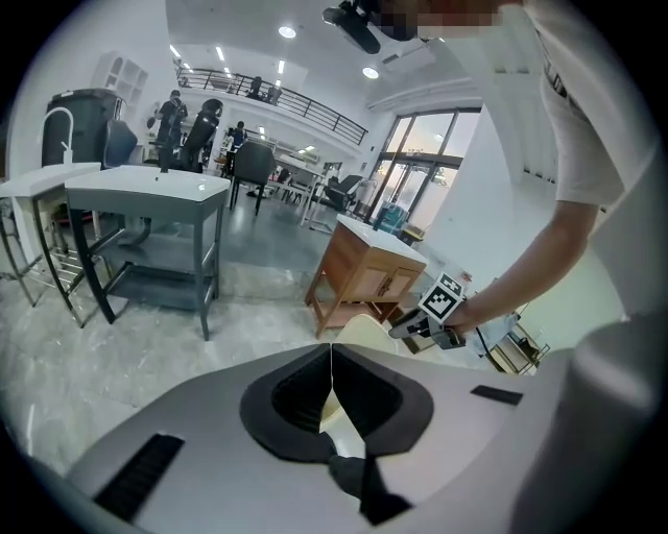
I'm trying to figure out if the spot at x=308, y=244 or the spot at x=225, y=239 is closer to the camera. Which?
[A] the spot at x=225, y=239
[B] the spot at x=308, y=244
A
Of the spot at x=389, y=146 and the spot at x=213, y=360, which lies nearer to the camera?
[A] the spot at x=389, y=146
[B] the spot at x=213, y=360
B
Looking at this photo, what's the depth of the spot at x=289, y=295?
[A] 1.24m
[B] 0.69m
A
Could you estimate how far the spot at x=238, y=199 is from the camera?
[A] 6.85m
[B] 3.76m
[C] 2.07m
C
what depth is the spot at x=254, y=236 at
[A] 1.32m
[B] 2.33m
A
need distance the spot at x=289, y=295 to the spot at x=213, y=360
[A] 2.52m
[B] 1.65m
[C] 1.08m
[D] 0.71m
D
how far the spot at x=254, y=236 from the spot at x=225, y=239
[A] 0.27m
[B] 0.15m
A
